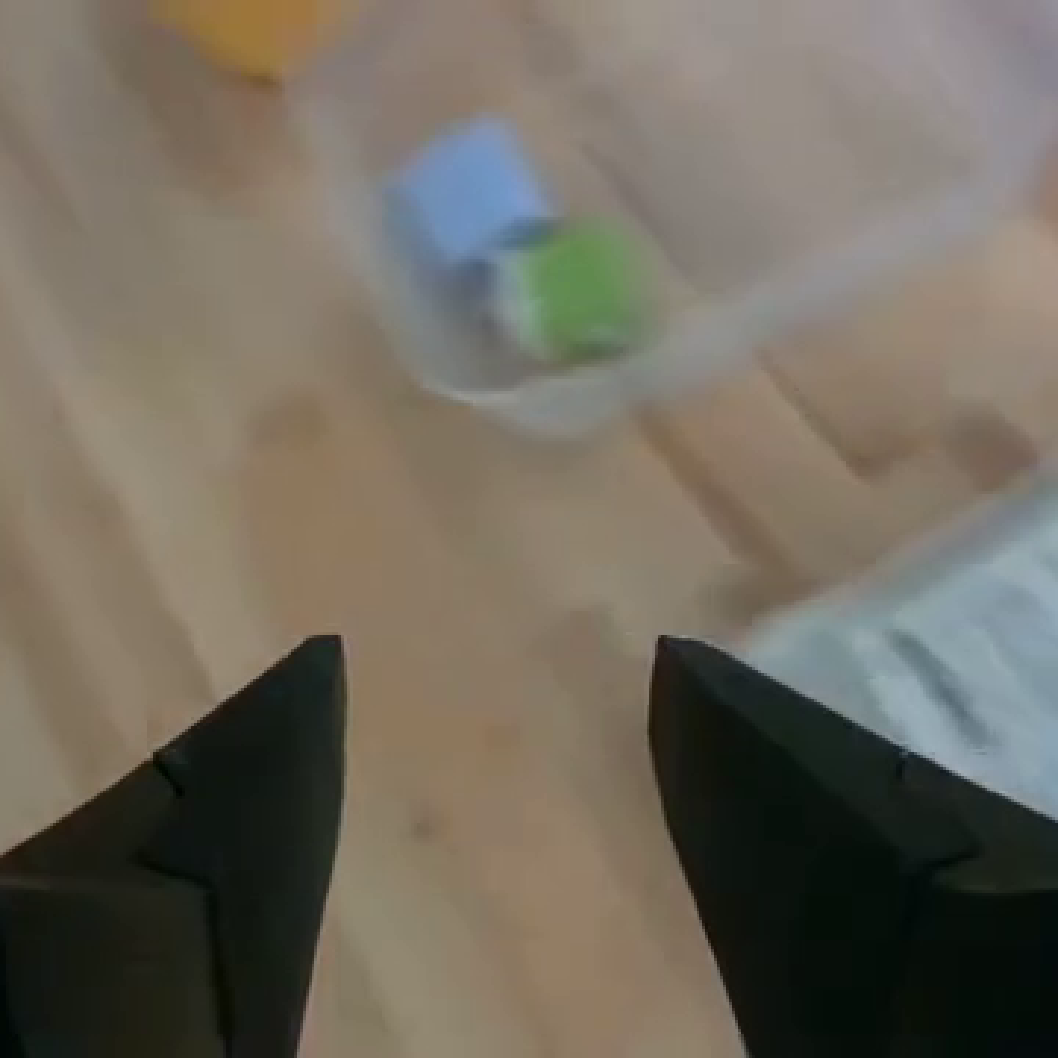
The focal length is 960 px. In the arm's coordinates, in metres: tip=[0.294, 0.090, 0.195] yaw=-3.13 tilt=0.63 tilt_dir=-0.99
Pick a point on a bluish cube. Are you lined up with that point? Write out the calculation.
Bluish cube: pixel (462, 195)
Spot straight below the gripper: (696, 690)
Offset right in the picture ≈ -0.068 m
Offset up in the picture ≈ 0.164 m
Picture right, in the arm's axes = (cos(yaw), sin(yaw)) = (cos(-3.13), sin(-3.13)) = (-1.000, -0.012)
Picture up, in the arm's axes = (-sin(yaw), cos(yaw)) = (0.012, -1.000)
Move = offset right × picture right + offset up × picture up = -0.068 × (-1.000, -0.012) + 0.164 × (0.012, -1.000) = (0.070, -0.163) m
New position = tip + move = (0.294, 0.090) + (0.070, -0.163) = (0.364, -0.073) m
Distance to move = √(0.070² + (-0.163)²) = 0.177 m
Lined up (within 0.02 m)? 0.177 ≥ 0.02, so no
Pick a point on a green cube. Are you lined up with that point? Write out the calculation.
Green cube: pixel (586, 289)
Spot straight below the gripper: (696, 690)
Offset right in the picture ≈ -0.029 m
Offset up in the picture ≈ 0.128 m
Picture right, in the arm's axes = (cos(yaw), sin(yaw)) = (cos(-3.13), sin(-3.13)) = (-1.000, -0.012)
Picture up, in the arm's axes = (-sin(yaw), cos(yaw)) = (0.012, -1.000)
Move = offset right × picture right + offset up × picture up = -0.029 × (-1.000, -0.012) + 0.128 × (0.012, -1.000) = (0.031, -0.128) m
New position = tip + move = (0.294, 0.090) + (0.031, -0.128) = (0.325, -0.038) m
Distance to move = √(0.031² + (-0.128)²) = 0.132 m
Lined up (within 0.02 m)? 0.132 ≥ 0.02, so no
